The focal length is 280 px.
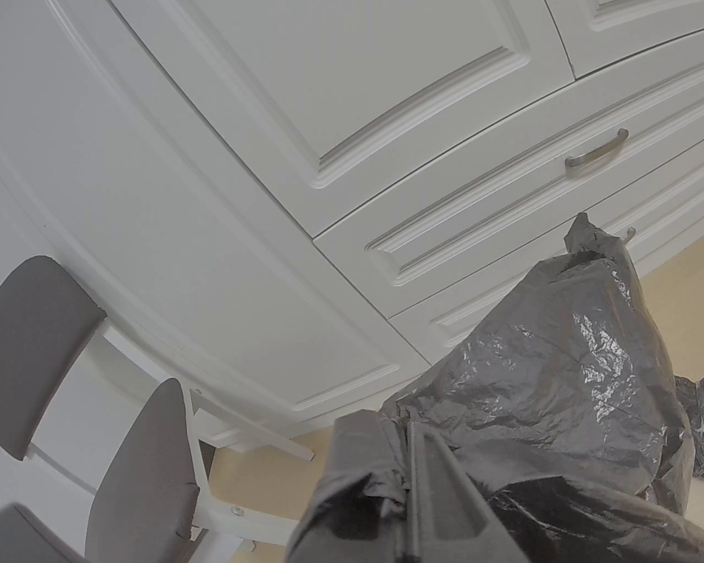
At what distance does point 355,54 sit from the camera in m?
0.249

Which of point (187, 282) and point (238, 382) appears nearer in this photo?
point (187, 282)

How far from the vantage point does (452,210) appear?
13.72 inches

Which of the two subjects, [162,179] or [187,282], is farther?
[187,282]

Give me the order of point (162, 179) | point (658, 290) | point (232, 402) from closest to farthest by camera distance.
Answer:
point (162, 179)
point (658, 290)
point (232, 402)

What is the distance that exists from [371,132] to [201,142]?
0.203 m

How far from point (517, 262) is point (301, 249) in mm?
324

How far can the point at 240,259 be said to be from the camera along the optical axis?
0.405 meters

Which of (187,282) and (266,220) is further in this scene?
(187,282)

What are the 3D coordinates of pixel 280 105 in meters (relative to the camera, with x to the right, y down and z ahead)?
(-0.084, -0.191, 0.284)

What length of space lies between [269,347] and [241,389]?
7.22 inches

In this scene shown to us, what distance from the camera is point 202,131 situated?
299 millimetres

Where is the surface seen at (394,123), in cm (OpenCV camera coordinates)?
(4.3, -17.6, 29.1)

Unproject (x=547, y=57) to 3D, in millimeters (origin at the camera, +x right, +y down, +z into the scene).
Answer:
(211, -260, 222)

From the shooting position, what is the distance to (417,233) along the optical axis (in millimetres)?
373

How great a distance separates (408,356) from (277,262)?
0.301 meters

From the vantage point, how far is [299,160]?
0.321 meters

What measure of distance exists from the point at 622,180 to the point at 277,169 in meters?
0.486

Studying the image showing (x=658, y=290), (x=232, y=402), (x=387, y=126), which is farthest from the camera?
(x=232, y=402)

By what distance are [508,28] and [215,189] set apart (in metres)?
0.391

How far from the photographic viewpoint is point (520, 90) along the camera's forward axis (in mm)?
251

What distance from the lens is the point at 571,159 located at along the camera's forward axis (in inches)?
11.02

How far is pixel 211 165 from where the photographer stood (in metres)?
0.324
